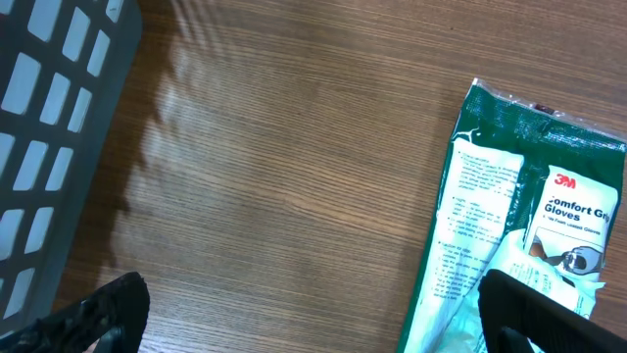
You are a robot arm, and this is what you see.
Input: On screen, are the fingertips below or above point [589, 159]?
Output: Below
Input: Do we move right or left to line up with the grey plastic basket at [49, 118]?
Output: Left
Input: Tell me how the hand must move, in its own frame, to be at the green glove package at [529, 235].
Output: Right 0.156 m; down 0.067 m; forward 0.117 m
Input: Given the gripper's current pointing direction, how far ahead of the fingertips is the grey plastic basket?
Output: Roughly 0.090 m
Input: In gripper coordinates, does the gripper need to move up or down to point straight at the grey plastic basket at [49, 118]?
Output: Up
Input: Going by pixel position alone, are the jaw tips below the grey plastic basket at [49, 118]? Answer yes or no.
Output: Yes
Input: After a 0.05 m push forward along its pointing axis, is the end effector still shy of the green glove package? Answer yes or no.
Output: Yes
